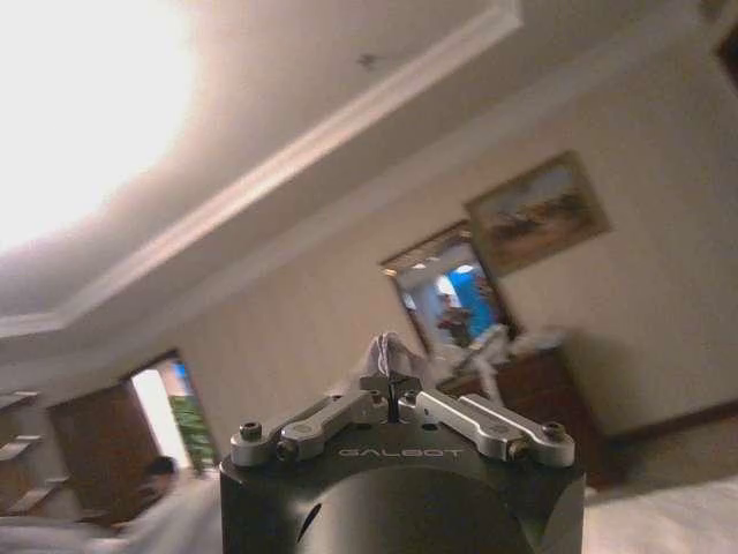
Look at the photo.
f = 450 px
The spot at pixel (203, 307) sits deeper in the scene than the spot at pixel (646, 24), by 1.26 m.
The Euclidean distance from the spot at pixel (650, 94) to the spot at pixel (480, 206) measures 1.22 m.
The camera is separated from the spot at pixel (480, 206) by 3.12 m.
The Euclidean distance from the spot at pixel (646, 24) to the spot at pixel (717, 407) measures 2.36 m.
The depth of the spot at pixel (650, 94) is 2.76 m.
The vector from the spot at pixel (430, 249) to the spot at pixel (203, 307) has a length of 2.06 m.
